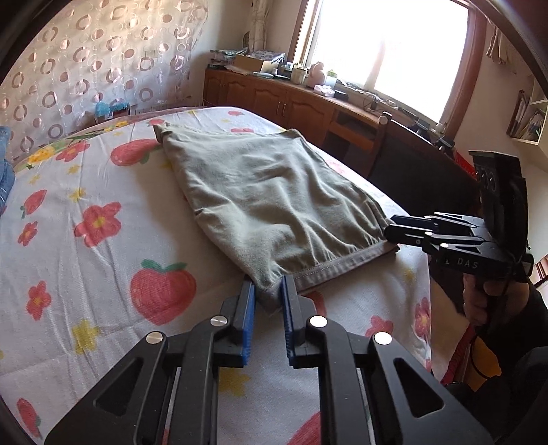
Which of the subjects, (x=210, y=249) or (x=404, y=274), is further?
(x=404, y=274)

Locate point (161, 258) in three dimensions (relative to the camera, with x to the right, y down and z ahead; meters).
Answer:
(-0.081, 0.020, 0.144)

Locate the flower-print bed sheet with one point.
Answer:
[86,260]

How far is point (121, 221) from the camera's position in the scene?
0.513 feet

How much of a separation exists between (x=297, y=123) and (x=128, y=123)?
1.06 metres

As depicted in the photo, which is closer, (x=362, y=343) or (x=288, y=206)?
(x=362, y=343)

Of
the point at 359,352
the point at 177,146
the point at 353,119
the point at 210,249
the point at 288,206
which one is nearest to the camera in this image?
the point at 359,352

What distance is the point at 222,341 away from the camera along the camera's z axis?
6.9cm

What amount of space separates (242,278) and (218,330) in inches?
3.19

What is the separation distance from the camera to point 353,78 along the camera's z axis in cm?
124.9

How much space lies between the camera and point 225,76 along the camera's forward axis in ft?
4.84

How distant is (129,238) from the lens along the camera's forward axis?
14.8 centimetres

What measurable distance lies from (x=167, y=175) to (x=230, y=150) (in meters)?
0.08

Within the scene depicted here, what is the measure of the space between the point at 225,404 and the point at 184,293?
7.8cm

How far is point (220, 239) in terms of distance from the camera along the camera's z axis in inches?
5.63

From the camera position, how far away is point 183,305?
0.415 feet

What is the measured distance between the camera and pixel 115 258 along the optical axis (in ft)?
0.43

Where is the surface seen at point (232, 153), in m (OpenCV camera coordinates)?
(-0.043, -0.091, 0.230)
